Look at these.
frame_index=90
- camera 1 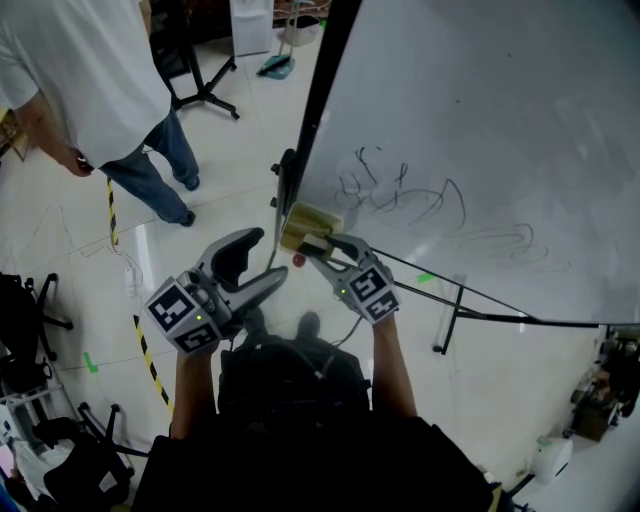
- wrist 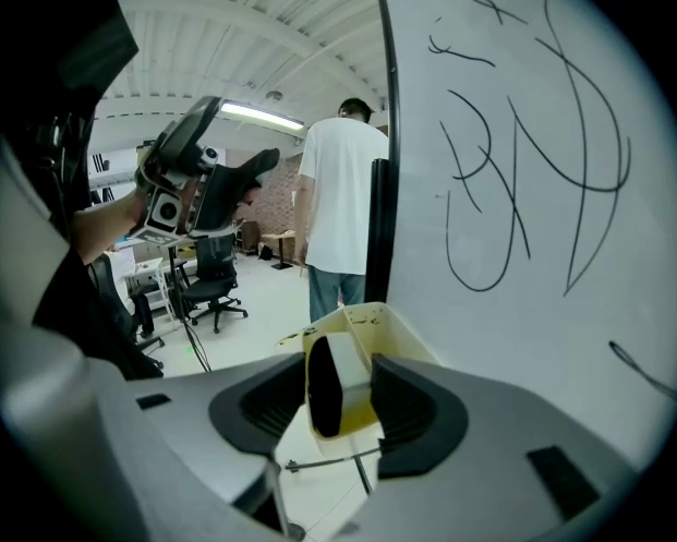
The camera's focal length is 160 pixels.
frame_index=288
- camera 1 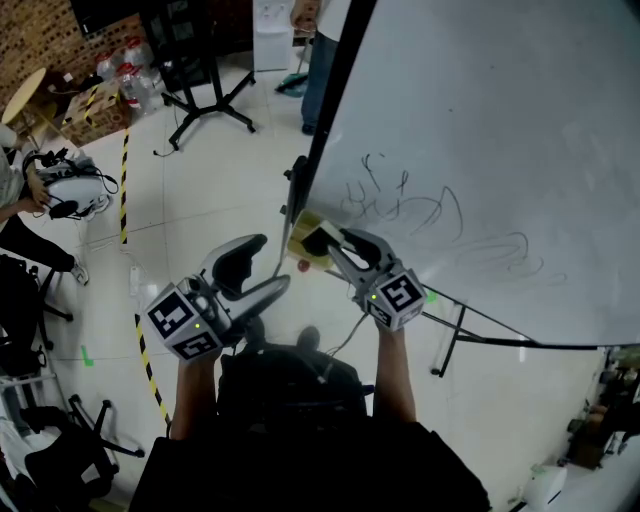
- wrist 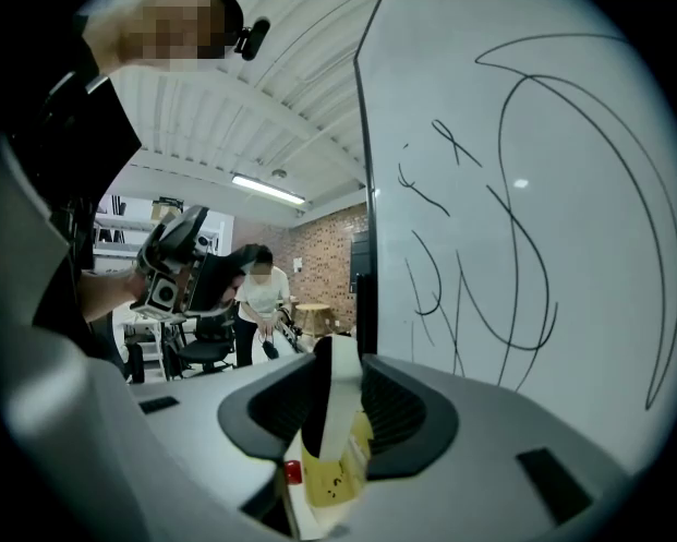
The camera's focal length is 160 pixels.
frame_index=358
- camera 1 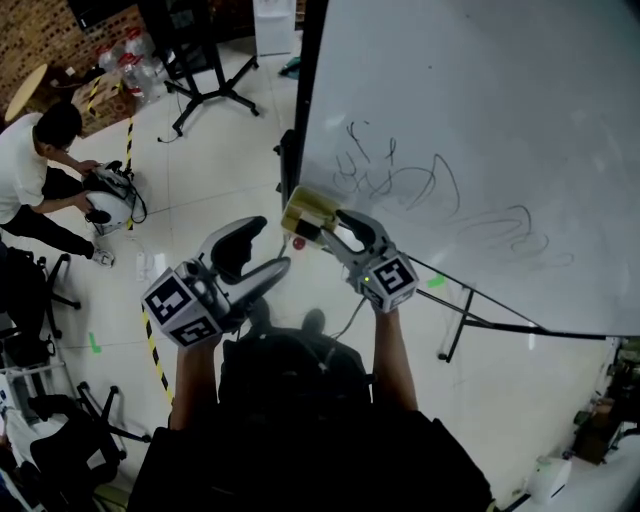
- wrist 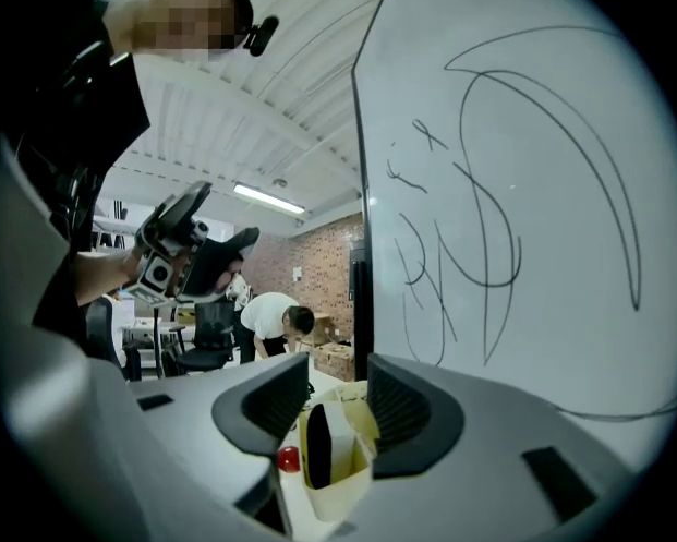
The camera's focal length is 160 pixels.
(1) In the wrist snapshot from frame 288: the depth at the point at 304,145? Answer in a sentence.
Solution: The scene depth at the point at 304,145 is 161 cm.
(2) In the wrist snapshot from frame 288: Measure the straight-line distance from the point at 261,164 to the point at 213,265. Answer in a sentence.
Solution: Between the point at 261,164 and the point at 213,265, the distance is 268 cm.
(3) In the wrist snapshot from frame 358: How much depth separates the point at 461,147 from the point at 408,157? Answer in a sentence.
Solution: The front-to-back separation from the point at 461,147 back to the point at 408,157 is 6 cm.
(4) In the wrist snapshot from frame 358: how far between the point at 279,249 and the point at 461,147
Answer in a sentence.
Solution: The point at 461,147 lies at a distance from the point at 279,249 of about 450 cm.
